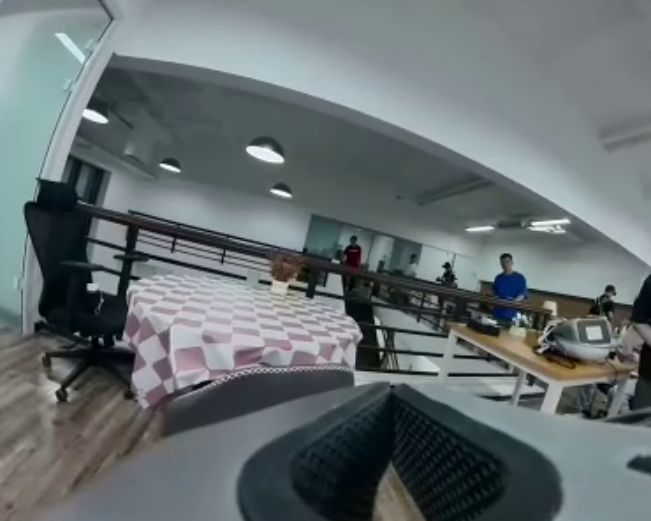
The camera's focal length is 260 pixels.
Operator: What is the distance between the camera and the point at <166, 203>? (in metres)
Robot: Approximately 5.596 metres
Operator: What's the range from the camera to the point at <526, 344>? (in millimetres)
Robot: Approximately 1353 millimetres
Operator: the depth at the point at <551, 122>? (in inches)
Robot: Approximately 83.5 inches
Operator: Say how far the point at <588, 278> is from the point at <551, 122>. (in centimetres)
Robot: Approximately 449.8 centimetres
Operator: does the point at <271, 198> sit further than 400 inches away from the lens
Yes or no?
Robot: No
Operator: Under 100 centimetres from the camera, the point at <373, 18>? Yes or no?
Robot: No
